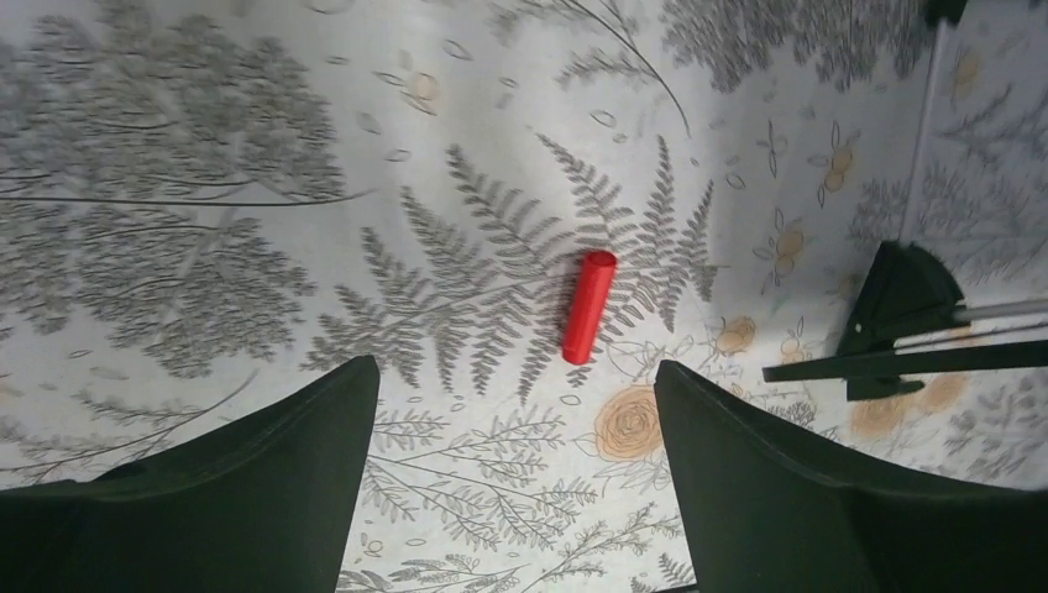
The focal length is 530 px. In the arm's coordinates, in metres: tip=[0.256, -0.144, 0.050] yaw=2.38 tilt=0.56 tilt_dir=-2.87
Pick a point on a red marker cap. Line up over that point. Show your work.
Red marker cap: pixel (587, 308)
Where the gripper would land: (482, 308)
Error right in the image ≈ 0.035 m
Error up in the image ≈ 0.000 m
Image right, in the arm's axes = (cos(yaw), sin(yaw)) = (cos(2.38), sin(2.38)) = (-0.724, 0.690)
Image up, in the arm's axes = (-sin(yaw), cos(yaw)) = (-0.690, -0.724)
Move = error right × image right + error up × image up = 0.035 × (-0.724, 0.690) + 0.000 × (-0.690, -0.724) = (-0.025, 0.024) m
Goal = tip + move = (0.256, -0.144) + (-0.025, 0.024) = (0.231, -0.120) m
Distance to move = √((-0.025)² + 0.024²) = 0.035 m
Lined up before the move (within 0.02 m)? 0.035 ≥ 0.02, so no
